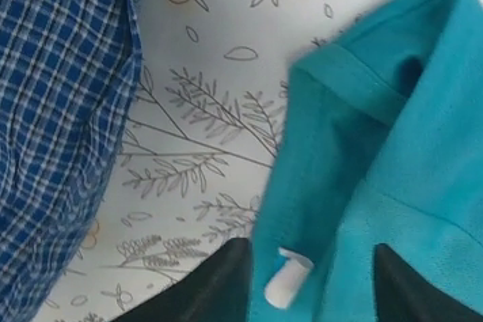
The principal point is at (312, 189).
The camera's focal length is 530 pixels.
> From the spot where the gripper fingertips meet, where is the small white label? I want three numbers in centimeters, along the camera axes x right, y down, z forward.
(-1.1, 2.2, 6.6)
